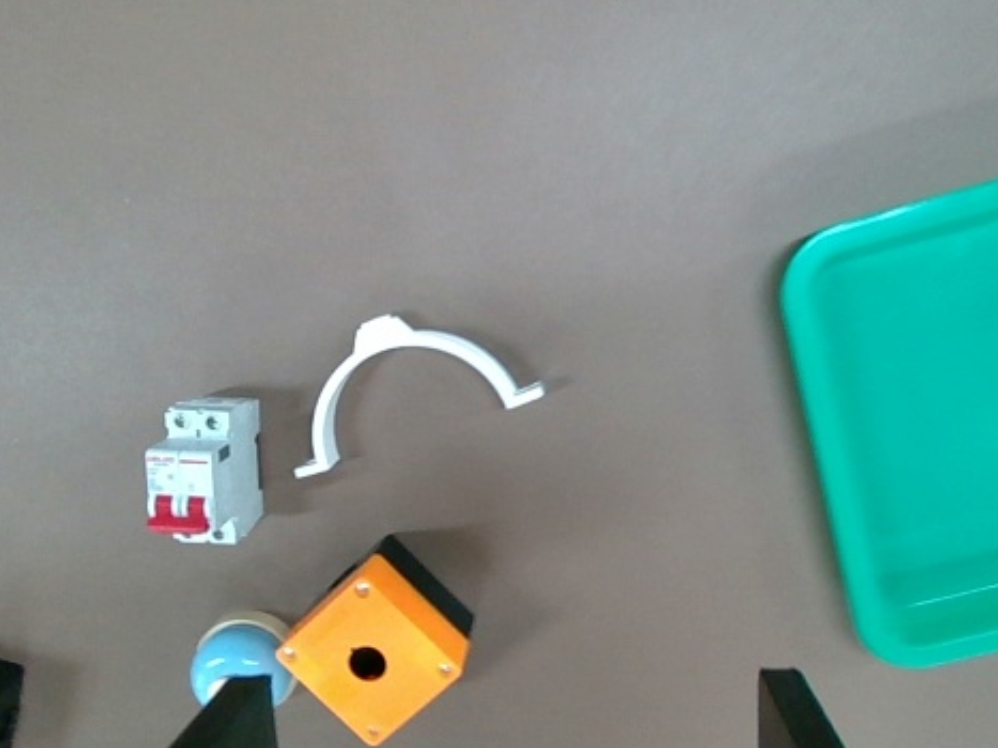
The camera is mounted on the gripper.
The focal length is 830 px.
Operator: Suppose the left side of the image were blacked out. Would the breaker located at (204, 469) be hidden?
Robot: yes
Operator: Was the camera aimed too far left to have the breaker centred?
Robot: no
